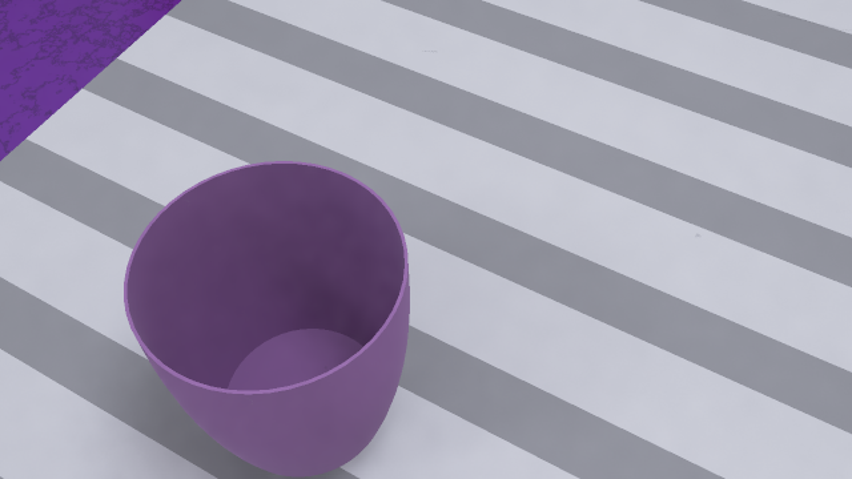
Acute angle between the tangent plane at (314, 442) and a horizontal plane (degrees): 83
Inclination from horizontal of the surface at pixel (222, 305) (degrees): 80
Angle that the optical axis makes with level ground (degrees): 53
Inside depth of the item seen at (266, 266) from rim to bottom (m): 0.079
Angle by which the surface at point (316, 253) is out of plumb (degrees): 8
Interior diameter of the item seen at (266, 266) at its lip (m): 0.078
